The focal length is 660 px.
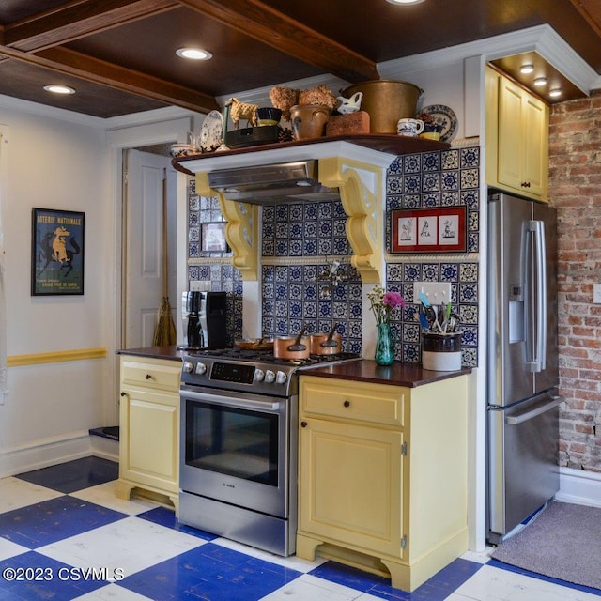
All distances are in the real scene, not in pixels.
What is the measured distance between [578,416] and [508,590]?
1409 millimetres

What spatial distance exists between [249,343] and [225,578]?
1265 mm

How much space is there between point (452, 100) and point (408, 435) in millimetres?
1621

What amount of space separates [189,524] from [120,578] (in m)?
0.64

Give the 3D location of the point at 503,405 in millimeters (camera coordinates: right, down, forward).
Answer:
(972, 501, 3146)

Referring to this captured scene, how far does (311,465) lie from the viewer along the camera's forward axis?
117 inches

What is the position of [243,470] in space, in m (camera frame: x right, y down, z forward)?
(-0.27, 0.81, 3.15)

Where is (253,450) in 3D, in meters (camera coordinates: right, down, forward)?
(-0.22, 0.71, 3.11)

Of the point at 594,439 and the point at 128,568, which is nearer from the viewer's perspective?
the point at 128,568

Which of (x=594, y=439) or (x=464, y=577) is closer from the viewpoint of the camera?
(x=464, y=577)

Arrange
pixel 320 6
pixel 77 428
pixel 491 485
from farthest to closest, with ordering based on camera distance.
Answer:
pixel 77 428 > pixel 491 485 > pixel 320 6

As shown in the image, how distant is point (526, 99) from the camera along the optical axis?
3.52 m

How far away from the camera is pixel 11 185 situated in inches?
165

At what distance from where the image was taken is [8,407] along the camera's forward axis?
4.21 meters

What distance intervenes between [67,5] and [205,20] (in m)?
0.58

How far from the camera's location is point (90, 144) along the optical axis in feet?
15.3

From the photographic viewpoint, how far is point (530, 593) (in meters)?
2.64

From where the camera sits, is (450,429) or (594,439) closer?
(450,429)

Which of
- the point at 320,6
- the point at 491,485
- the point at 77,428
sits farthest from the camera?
the point at 77,428

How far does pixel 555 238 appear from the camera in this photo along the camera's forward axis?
3.73m

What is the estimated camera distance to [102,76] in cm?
338

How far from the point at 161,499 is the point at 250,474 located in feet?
2.79

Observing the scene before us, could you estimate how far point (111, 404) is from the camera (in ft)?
15.7
